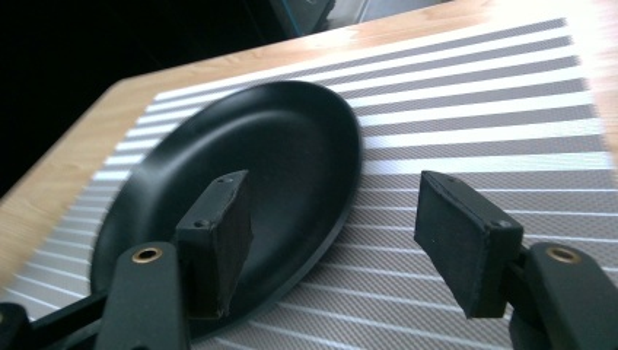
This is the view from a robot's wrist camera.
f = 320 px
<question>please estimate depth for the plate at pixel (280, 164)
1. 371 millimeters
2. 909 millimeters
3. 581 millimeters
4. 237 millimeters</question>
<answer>4.</answer>
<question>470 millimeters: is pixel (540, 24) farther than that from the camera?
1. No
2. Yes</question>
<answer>1.</answer>
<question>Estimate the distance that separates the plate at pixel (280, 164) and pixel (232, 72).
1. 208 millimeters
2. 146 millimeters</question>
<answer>1.</answer>
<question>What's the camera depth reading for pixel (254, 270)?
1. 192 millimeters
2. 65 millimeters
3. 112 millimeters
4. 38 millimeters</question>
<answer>1.</answer>
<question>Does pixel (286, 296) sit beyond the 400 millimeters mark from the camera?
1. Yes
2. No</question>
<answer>2.</answer>
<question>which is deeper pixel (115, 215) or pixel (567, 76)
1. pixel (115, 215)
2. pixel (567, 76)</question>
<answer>1.</answer>
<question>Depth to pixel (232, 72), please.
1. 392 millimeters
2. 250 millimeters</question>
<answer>1.</answer>
